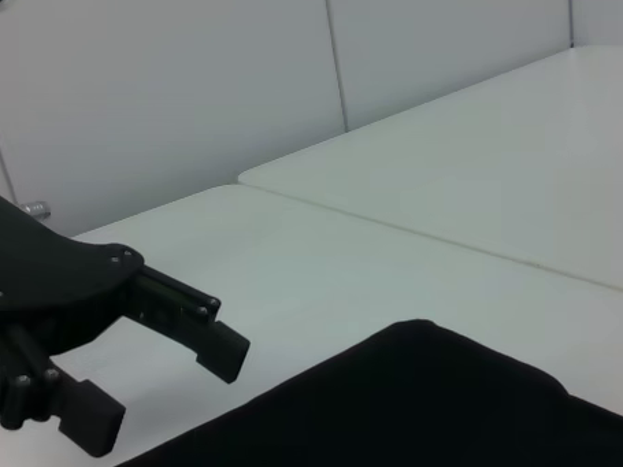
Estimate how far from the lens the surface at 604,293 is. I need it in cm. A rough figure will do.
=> It's about 51 centimetres away.
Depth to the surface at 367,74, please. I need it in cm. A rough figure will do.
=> Close to 104 centimetres.
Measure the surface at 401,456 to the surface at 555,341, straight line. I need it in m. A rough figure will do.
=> My estimate is 0.13 metres.
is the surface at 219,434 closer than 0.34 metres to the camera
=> No
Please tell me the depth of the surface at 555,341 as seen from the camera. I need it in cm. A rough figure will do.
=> Close to 47 centimetres.
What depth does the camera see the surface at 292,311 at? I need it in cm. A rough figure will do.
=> 56 centimetres from the camera.
